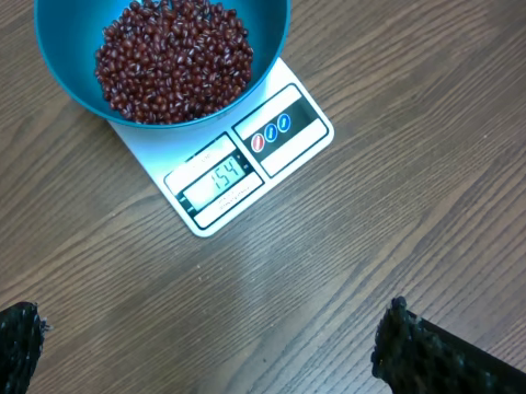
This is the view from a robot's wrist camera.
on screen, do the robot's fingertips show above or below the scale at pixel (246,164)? below
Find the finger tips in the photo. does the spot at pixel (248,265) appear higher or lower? higher
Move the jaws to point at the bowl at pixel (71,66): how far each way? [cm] left: 10.3 and up: 4.5
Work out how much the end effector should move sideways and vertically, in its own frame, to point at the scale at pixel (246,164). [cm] right: 2.7 and down: 3.6
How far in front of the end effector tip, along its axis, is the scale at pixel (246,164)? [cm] 21.4
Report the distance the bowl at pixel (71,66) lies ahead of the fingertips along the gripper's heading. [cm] 20.0
